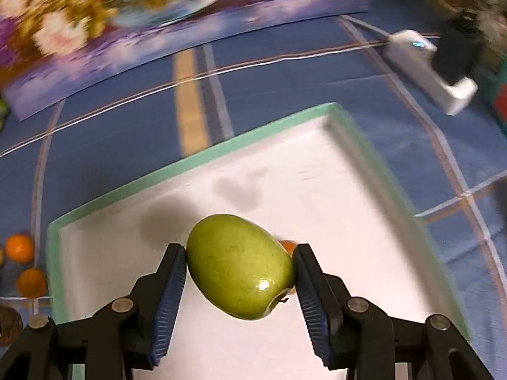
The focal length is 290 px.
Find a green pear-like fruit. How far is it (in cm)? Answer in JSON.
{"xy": [240, 268], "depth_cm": 10.2}
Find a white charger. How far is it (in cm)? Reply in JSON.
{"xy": [435, 71], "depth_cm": 24.2}
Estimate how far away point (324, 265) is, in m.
0.203
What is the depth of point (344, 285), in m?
0.085
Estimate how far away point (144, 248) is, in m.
0.236
